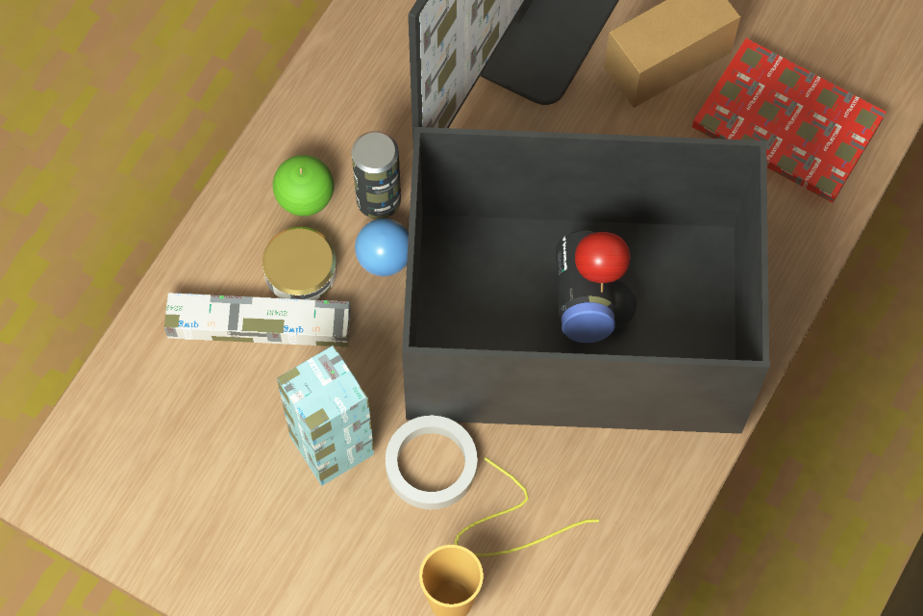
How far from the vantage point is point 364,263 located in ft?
7.822

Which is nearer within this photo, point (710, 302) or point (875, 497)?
point (710, 302)

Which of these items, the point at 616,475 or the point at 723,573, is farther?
the point at 723,573

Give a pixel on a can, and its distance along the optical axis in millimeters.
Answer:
(376, 174), 2333 millimeters

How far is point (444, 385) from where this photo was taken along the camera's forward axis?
2.246 m

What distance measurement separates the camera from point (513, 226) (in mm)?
2446

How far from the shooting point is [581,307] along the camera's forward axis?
2.279 m

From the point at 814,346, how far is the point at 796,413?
0.117m

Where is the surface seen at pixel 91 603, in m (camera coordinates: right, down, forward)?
(-0.554, 0.442, 3.124)

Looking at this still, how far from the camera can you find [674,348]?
239.1cm

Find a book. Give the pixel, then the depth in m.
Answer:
(790, 118), 2.483 m

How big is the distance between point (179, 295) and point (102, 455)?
7.89 inches

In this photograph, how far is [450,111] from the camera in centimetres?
236.7

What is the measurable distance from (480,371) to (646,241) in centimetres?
34.4

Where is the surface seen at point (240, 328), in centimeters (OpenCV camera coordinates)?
(-25.0, 2.3, 236.4)

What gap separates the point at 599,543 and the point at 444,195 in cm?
43.5

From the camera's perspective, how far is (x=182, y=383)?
237.5cm

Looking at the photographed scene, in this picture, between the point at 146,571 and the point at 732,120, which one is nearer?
the point at 146,571

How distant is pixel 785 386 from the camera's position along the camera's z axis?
3.256 metres
